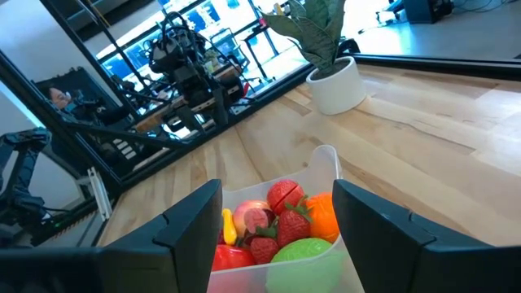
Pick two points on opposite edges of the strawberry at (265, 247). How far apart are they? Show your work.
Physical size ~ 2.7 cm
Opposite edges: (252, 254), (276, 243)
Apparent size = sqrt((276 - 252)**2 + (254 - 243)**2) = 26 px
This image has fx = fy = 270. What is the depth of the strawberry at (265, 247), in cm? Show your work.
Distance = focal length * physical size / apparent size = 270 * 2.7 / 26 = 28.0 cm
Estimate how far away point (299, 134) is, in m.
0.51
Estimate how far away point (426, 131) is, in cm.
34.4
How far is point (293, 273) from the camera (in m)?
0.22
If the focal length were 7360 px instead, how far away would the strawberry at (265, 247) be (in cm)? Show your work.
Distance = focal length * physical size / apparent size = 7360 * 2.7 / 26 = 764.3 cm
